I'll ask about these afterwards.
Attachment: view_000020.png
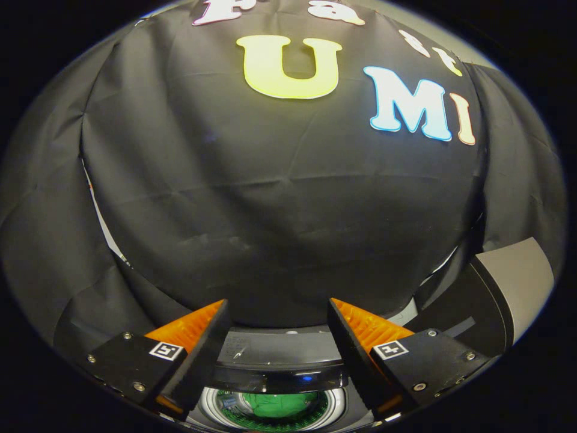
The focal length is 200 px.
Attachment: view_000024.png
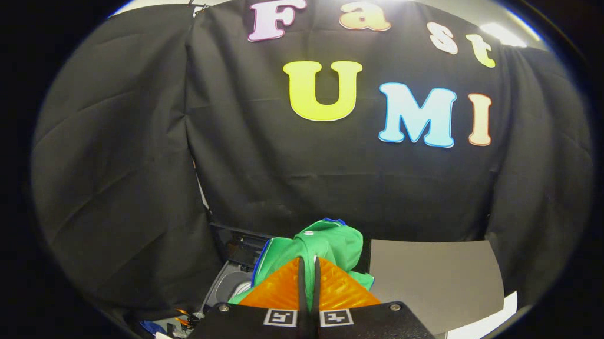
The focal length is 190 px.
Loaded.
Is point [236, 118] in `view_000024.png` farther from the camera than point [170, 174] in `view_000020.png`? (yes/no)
yes
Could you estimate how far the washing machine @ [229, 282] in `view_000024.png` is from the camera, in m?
0.536 metres
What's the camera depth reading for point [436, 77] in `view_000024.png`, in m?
0.593 metres
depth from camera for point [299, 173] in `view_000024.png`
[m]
0.889 metres
